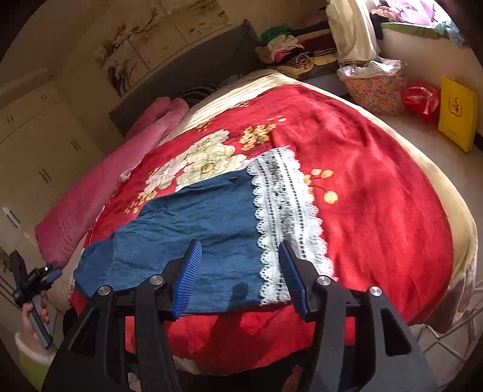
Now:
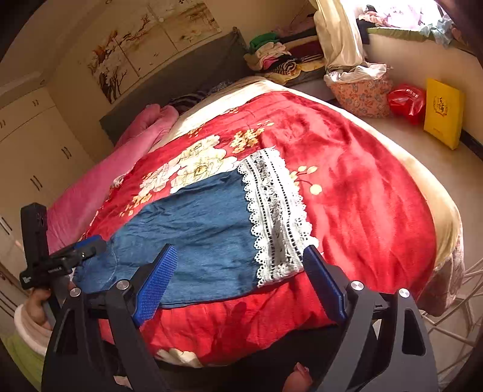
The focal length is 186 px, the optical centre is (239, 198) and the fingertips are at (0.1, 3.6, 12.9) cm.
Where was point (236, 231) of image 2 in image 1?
[242, 241]
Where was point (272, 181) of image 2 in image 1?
[284, 186]
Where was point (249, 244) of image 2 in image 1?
[255, 256]
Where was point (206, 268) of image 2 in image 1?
[205, 278]
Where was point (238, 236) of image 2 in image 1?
[243, 246]
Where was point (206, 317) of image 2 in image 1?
[206, 329]
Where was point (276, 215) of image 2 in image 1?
[286, 226]
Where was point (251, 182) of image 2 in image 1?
[262, 185]
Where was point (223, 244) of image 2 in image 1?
[227, 255]
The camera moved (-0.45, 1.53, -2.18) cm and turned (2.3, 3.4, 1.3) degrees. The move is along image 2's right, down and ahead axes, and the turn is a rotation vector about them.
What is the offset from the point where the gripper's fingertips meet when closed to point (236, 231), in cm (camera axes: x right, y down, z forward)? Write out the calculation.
Same point in image 1: (242, 241)
Lens distortion: small
With the camera's turn undone = (242, 241) rotated by (-2.3, -3.4, -1.3) degrees = (232, 249)
Parallax in y = 249 − 231 = 18 px
Pixels from centre = 249 − 198 = 51 px
Depth = (focal length × move down − pixels from centre × move ahead) ÷ parallax = (186 × 1.53 − 51 × (-2.18)) ÷ 18 = (284.58 − (-111.18)) ÷ 18 = 395.76 ÷ 18 = 22.0 cm
Right of the camera = (x − centre x) × depth ÷ focal length = (236 − 239) × 22.0 ÷ 186 = -0.4 cm
Down from the camera = (y − centre y) × depth ÷ focal length = (231 − 198) × 22.0 ÷ 186 = 3.9 cm
Offset = (right, down, depth) − fingertips = (-0.4, 3.9, 22.0) − (0.1, 3.6, 12.9) = (-0.5, 0.3, 9.1) cm
Would the fingertips close on that exact spot? no
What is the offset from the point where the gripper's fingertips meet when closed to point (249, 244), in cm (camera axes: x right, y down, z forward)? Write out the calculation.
Same point in image 1: (255, 256)
Lens distortion: small
With the camera's turn undone = (255, 256) rotated by (-2.3, -3.4, -1.3) degrees = (245, 264)
Parallax in y = 264 − 244 = 20 px
Pixels from centre = 264 − 198 = 66 px
Depth = (focal length × move down − pixels from centre × move ahead) ÷ parallax = (186 × 1.53 − 66 × (-2.18)) ÷ 20 = (284.58 − (-143.88)) ÷ 20 = 428.46 ÷ 20 = 21.4 cm
Right of the camera = (x − centre x) × depth ÷ focal length = (249 − 239) × 21.4 ÷ 186 = 1.2 cm
Down from the camera = (y − centre y) × depth ÷ focal length = (244 − 198) × 21.4 ÷ 186 = 5.3 cm
Offset = (right, down, depth) − fingertips = (1.2, 5.3, 21.4) − (0.1, 3.6, 12.9) = (1.1, 1.7, 8.5) cm
Would the fingertips close on that exact spot? no
